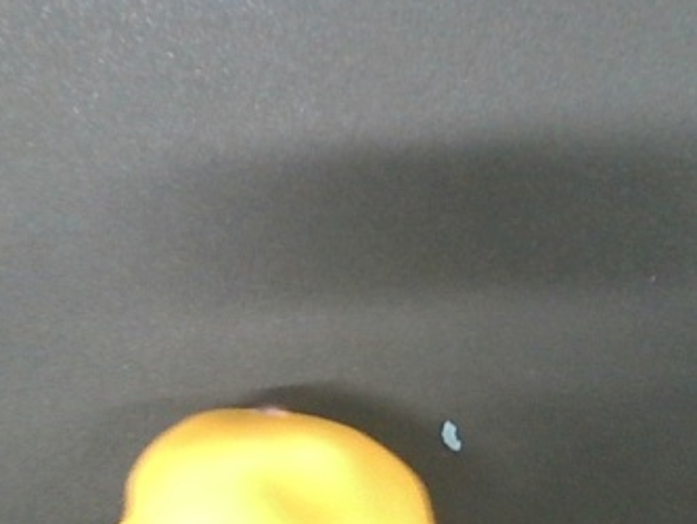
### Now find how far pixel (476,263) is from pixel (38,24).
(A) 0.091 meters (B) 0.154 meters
A

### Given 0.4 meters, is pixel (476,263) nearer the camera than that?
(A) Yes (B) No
A

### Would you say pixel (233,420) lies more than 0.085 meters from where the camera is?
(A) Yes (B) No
A

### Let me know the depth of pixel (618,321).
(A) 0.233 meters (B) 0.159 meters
B

